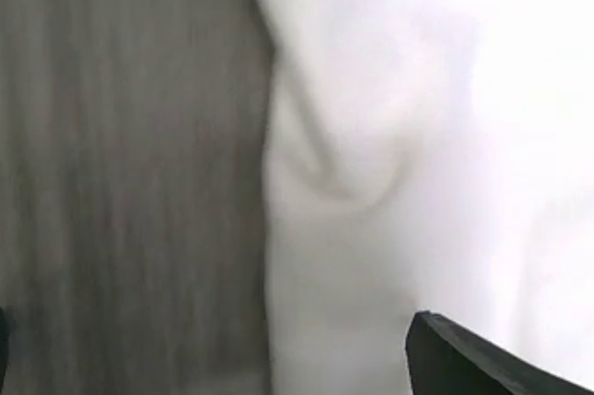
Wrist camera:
The white cloth seen at 528,31 lies roughly 10.2 centimetres from the fingertips.
